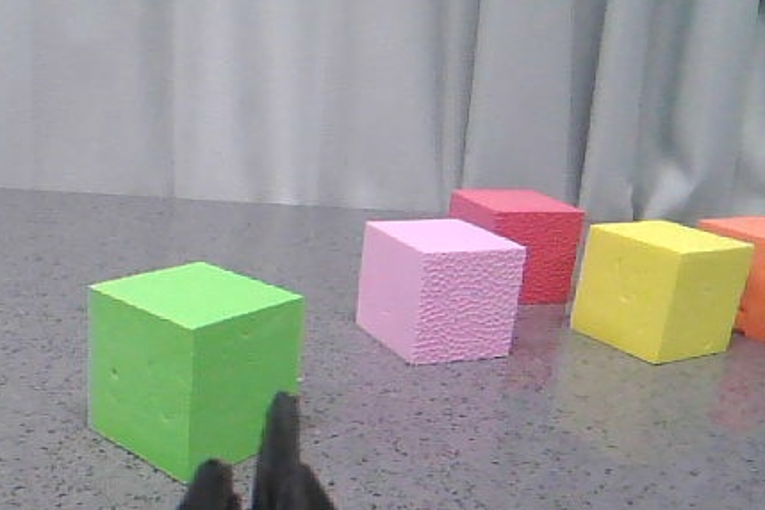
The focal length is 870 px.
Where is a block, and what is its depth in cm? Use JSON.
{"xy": [197, 343], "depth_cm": 30.3}
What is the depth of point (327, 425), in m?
0.374
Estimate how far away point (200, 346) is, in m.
0.305
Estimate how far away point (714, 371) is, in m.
0.464
